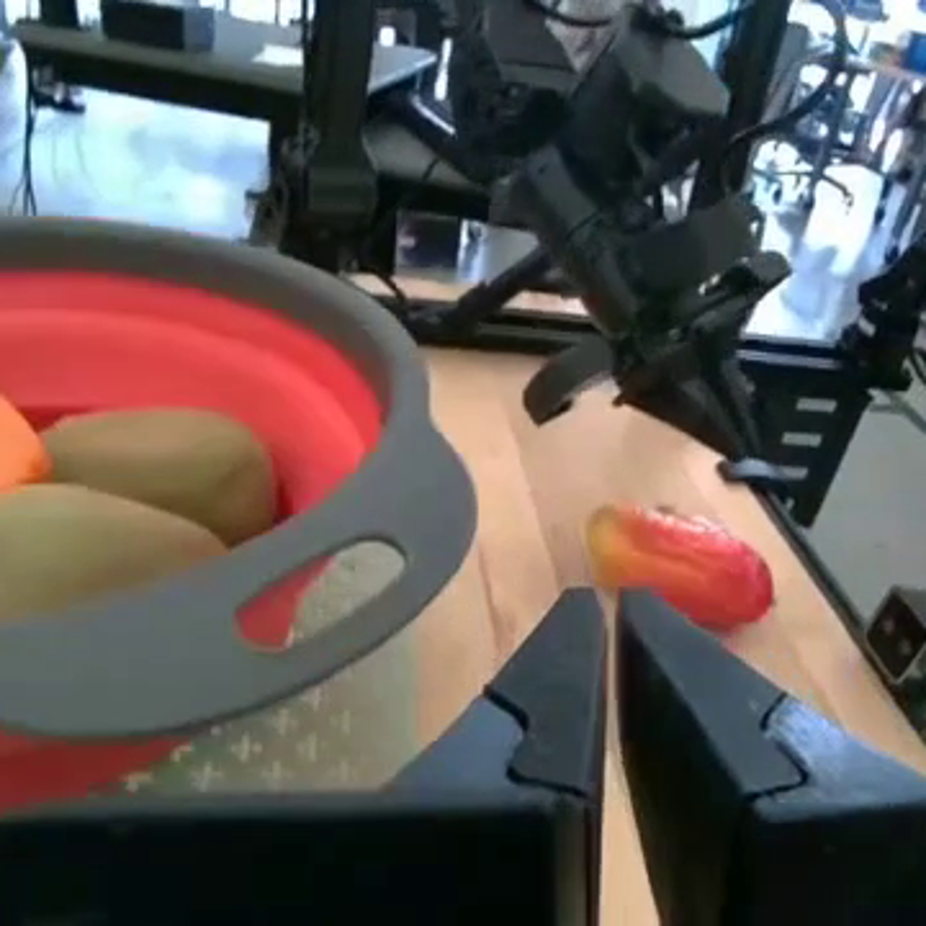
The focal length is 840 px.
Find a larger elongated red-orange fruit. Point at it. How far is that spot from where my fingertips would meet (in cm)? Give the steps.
Where the fingertips would meet: at (603, 616), depth: about 11.0 cm
Larger elongated red-orange fruit: at (659, 551), depth: about 50.0 cm
Forward = object depth - fingertip depth = 50.0 - 11.0 = 39.0 cm
Right of the fingertips: about 7.0 cm
Down from the fingertips: about 2.9 cm
Straight-line distance = sqrt(forward^2 + right^2 + down^2) = sqrt(39.0^2 + 7.0^2 + 2.9^2) = 39.7 cm
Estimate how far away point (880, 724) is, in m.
0.462
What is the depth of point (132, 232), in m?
0.264
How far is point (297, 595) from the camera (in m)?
0.144
